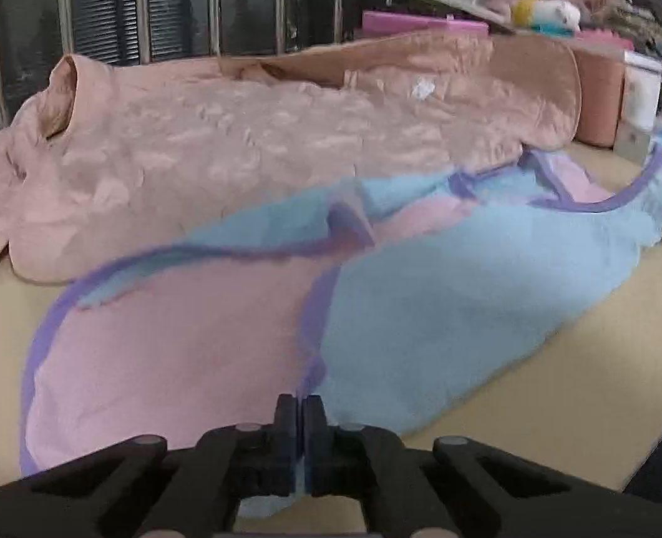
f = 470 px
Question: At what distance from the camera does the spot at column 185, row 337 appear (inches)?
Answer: approx. 8.9 in

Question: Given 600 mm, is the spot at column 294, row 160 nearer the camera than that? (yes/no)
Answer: yes

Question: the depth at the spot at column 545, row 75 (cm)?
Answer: approx. 60.6 cm

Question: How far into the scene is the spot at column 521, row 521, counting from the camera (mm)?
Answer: approx. 61 mm

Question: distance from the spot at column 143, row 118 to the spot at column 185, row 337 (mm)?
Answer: approx. 447 mm

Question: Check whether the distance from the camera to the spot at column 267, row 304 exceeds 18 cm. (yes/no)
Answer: yes

